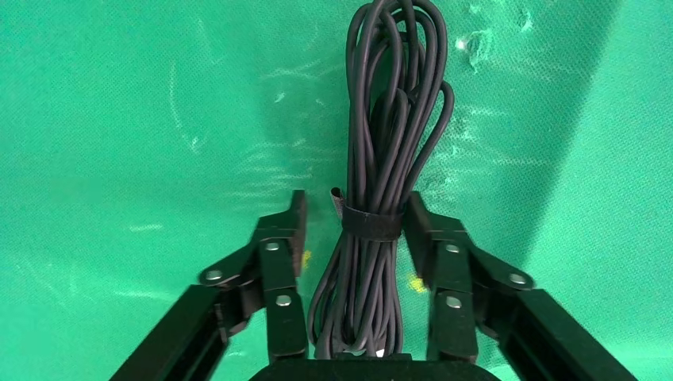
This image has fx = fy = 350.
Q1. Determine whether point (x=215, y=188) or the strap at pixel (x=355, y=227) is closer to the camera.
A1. The closer one is the strap at pixel (x=355, y=227).

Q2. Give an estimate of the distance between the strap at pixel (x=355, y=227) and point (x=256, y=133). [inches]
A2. 2.6 inches or so.

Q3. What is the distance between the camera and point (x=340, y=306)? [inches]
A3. 6.6 inches.

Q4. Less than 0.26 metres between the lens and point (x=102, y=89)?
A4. yes

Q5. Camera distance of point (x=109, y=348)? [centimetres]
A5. Estimated at 21.3 centimetres.

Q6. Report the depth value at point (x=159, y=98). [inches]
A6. Approximately 6.6 inches.

